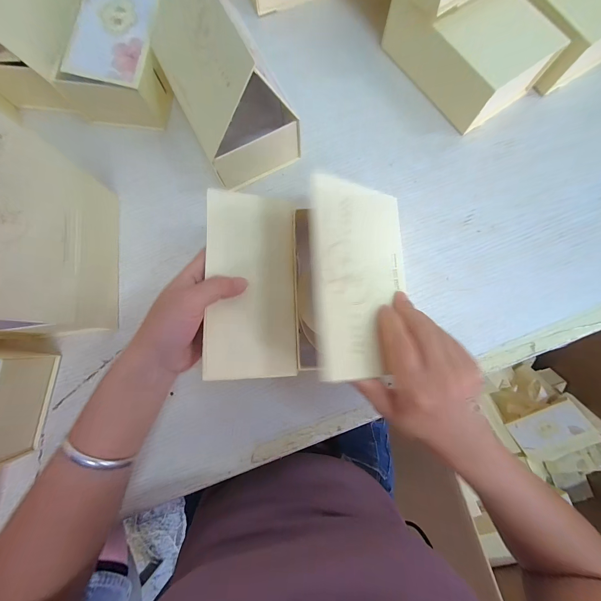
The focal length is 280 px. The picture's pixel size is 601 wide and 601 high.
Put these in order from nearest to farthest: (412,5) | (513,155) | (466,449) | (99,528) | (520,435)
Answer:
(466,449), (99,528), (412,5), (513,155), (520,435)

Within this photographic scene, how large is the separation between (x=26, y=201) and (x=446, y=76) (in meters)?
0.428

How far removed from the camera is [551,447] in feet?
2.288

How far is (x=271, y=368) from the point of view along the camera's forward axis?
9.02 inches

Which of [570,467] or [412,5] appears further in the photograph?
[570,467]

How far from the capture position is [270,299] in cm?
23.5

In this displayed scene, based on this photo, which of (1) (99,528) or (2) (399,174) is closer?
(1) (99,528)

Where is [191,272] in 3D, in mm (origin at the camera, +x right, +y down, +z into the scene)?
(-89, -23, 223)

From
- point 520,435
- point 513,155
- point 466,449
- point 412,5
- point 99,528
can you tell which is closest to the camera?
point 466,449

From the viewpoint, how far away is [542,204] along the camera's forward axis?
1.042 ft

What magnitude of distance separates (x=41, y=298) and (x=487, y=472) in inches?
15.37

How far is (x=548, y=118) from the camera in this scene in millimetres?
337

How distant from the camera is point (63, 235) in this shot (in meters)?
0.251

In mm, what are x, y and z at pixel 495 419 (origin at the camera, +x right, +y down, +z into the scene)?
(540, 330, 761)

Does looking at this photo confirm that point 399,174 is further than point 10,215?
Yes

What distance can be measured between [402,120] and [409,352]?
0.972ft

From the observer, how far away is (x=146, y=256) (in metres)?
0.319

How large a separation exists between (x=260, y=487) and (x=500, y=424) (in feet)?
2.466

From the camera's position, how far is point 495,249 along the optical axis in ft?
1.025

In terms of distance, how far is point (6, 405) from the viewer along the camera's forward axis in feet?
0.856

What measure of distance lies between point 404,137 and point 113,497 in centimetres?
47.4

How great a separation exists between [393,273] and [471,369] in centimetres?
9.5

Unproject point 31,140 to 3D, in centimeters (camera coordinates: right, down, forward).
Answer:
(-22.4, -13.4, 22.9)
